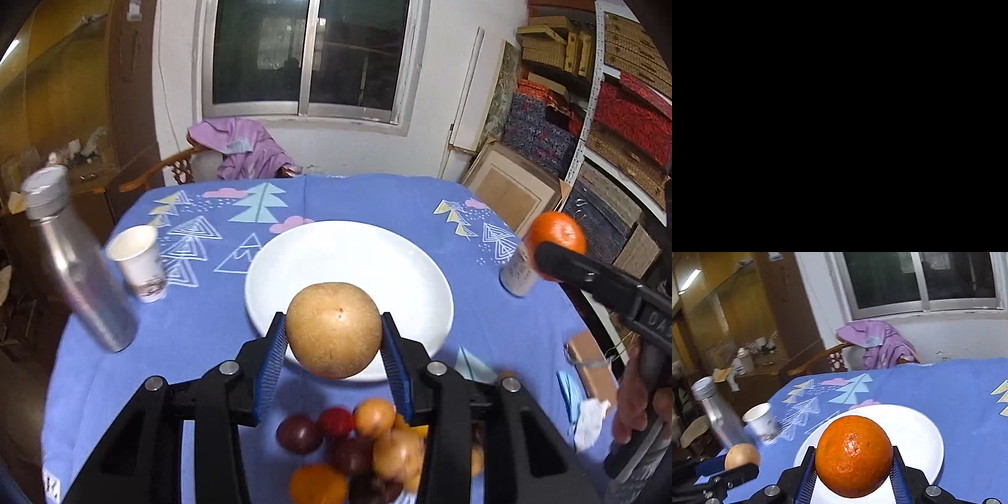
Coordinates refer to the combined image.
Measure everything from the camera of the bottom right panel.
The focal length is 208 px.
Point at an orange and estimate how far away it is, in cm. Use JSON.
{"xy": [854, 461], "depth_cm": 10.1}
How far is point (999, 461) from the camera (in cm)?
27.3
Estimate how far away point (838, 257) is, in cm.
126.9
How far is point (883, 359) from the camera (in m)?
1.11
